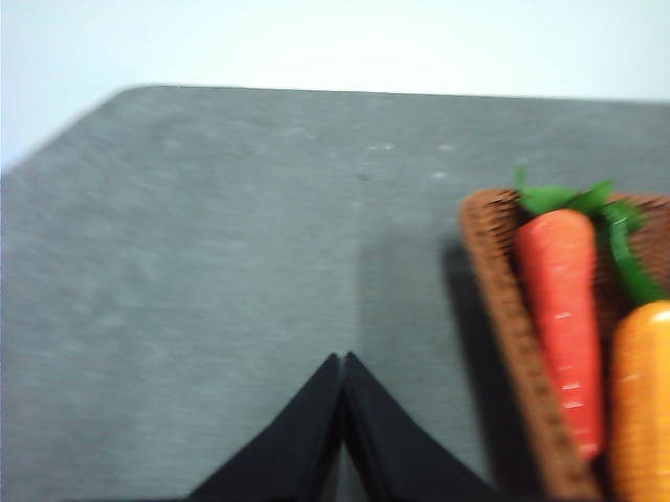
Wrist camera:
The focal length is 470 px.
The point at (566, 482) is 57 millimeters above the tabletop.
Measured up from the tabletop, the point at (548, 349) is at 35 millimeters.
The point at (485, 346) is 0 millimeters above the tabletop.
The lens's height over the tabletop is 211 millimeters.
